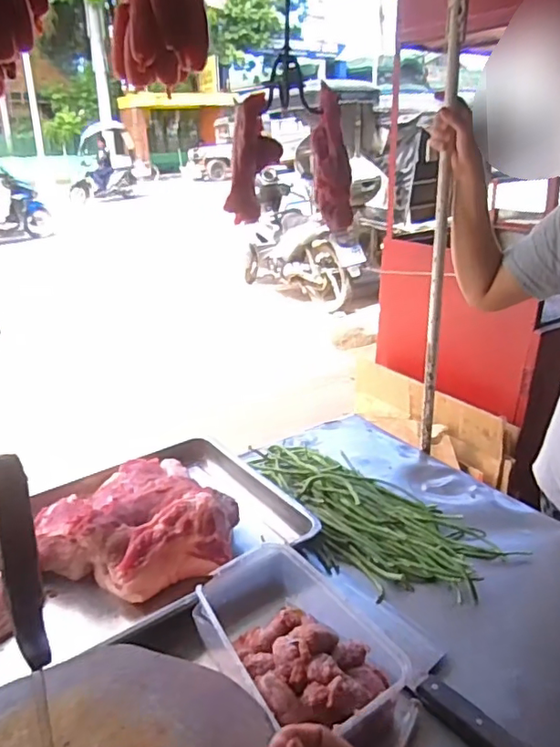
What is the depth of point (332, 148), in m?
0.731
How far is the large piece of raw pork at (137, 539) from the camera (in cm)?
85.8
